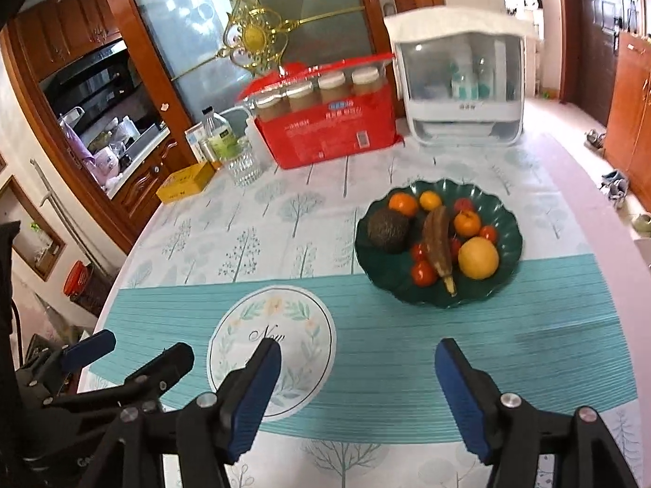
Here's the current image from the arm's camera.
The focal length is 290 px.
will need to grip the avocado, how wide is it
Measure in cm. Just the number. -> 5.5
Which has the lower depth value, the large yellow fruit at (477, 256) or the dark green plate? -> large yellow fruit
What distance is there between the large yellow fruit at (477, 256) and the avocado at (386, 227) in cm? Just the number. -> 12.4
